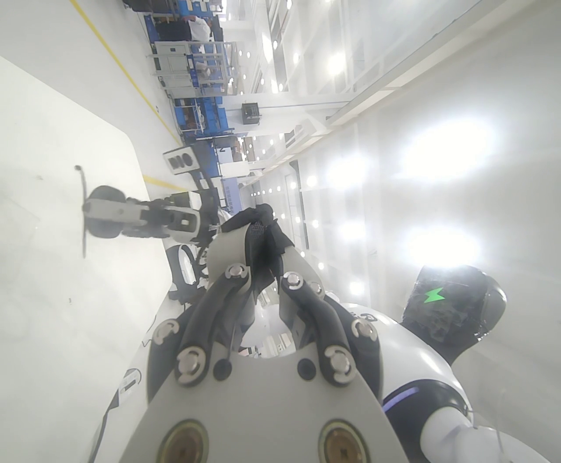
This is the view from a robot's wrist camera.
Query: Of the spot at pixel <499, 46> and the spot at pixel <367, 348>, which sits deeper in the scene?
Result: The spot at pixel <499, 46> is deeper.
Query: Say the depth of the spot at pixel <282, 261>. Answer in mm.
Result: I'd estimate 106 mm.
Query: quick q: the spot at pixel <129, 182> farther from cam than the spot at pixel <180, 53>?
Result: no
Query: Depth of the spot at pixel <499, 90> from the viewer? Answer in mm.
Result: Somewhere near 2694 mm.
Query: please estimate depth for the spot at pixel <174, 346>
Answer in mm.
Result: Approximately 68 mm.
